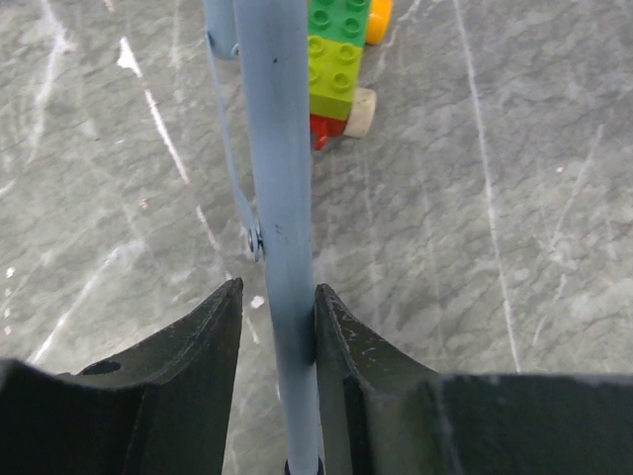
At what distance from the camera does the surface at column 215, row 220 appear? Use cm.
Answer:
That's 23.2 centimeters.
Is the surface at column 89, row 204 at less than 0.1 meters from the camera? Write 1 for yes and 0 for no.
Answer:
0
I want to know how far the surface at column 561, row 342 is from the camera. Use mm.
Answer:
Around 245 millimeters.
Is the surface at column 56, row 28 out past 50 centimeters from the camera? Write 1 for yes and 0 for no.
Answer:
0
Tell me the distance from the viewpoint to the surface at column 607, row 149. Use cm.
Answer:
It's 27.9 centimeters away.
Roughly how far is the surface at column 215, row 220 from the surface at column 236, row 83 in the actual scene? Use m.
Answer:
Just about 0.084 meters.
